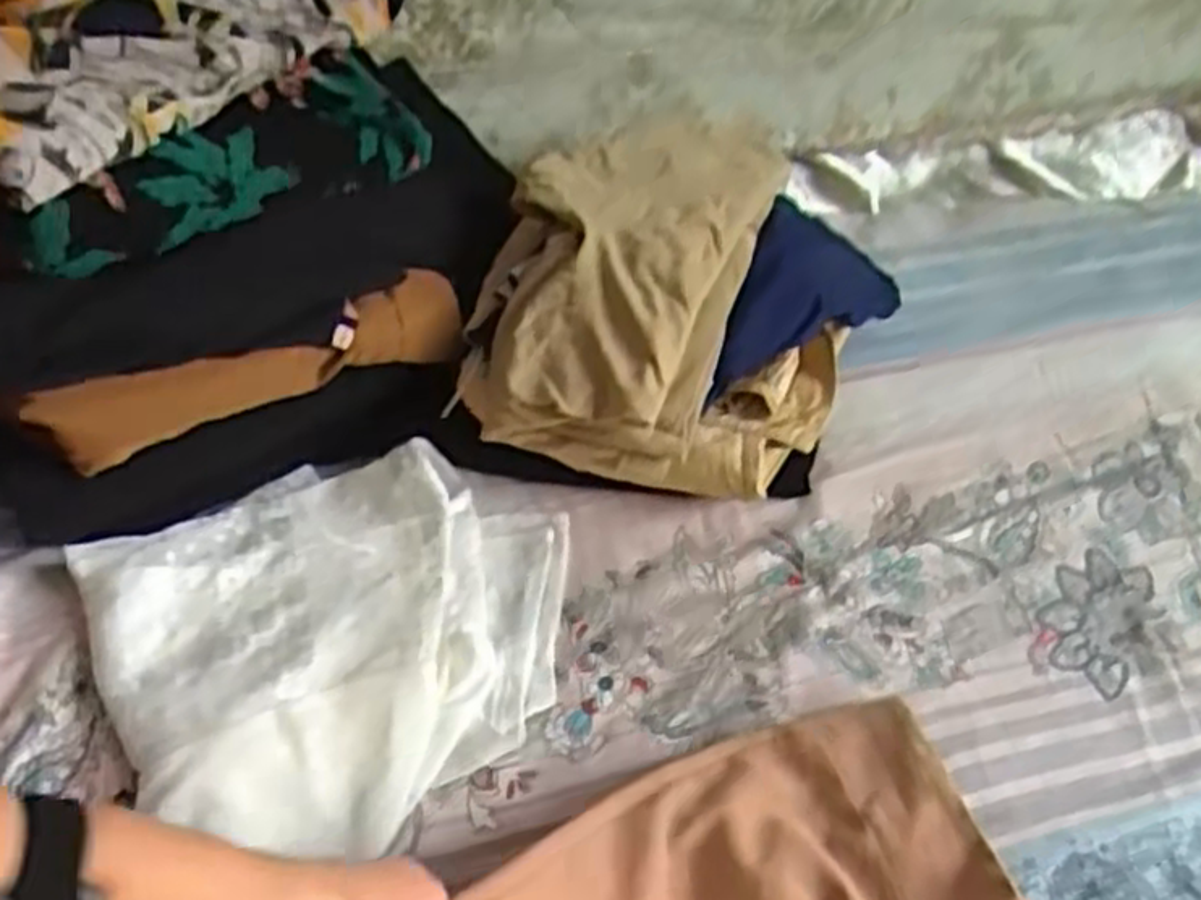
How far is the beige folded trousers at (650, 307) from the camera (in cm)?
73.6
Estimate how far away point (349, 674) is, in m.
0.624
